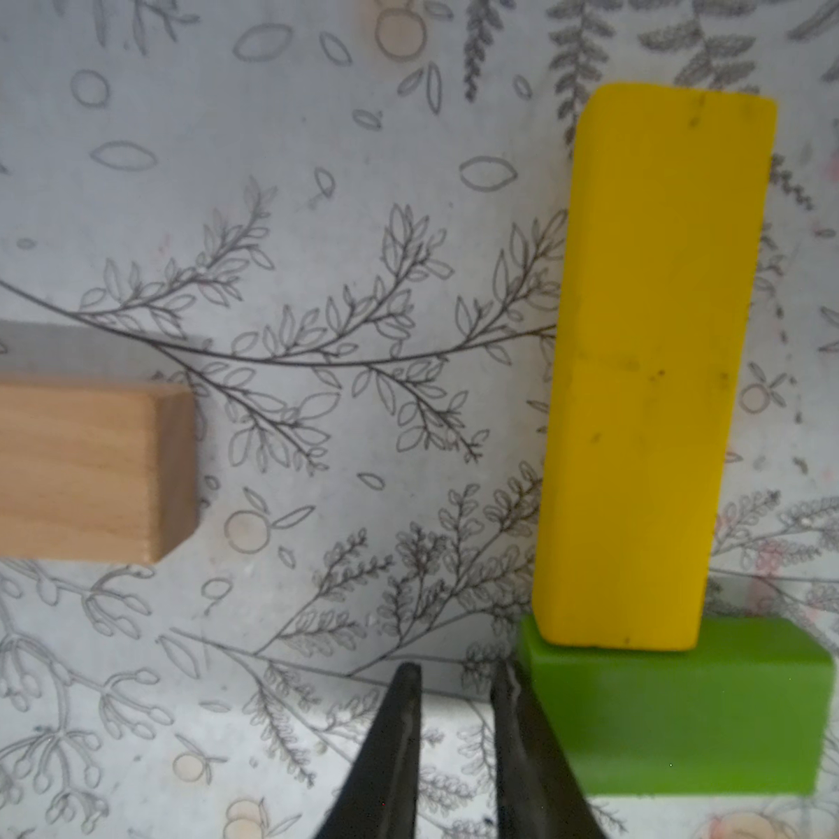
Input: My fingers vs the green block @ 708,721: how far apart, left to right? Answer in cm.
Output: 5 to the right
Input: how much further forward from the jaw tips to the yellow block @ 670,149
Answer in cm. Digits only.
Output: 2
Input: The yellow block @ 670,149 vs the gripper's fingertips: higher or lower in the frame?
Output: higher
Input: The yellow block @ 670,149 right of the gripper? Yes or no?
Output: yes
